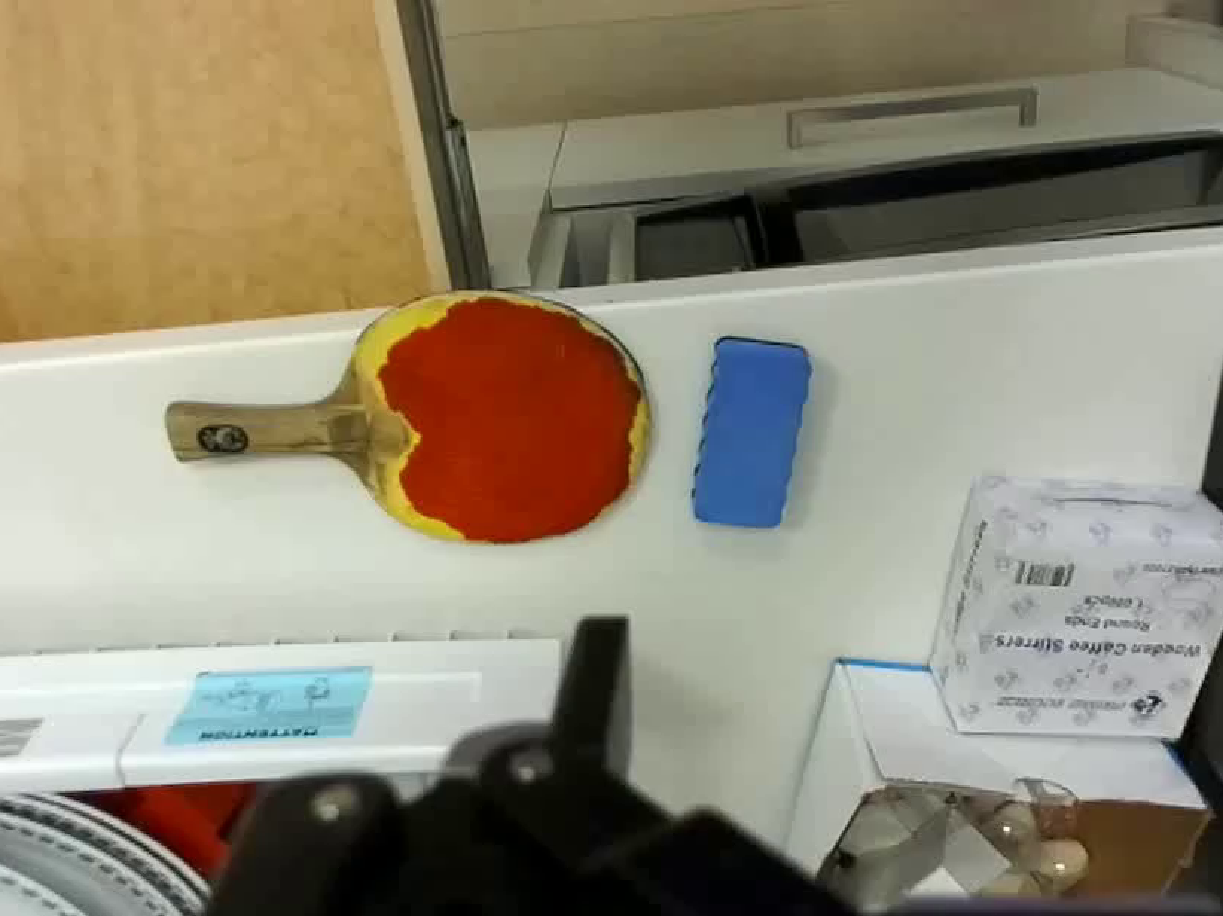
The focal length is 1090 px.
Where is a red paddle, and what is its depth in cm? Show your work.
Position in the image: (508, 424)
Endpoints: (165, 417), (649, 417)
Size in the image = 649 - 165 = 484 px
Physical size ≈ 24.8 cm
Distance from the camera = focal length * physical size / size in the image = 1090 * 24.8 / 484 = 55.9 cm
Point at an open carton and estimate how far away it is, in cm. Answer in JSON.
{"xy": [857, 775], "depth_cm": 65.3}
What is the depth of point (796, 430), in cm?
61.3
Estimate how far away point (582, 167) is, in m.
1.002
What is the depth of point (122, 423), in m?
0.583
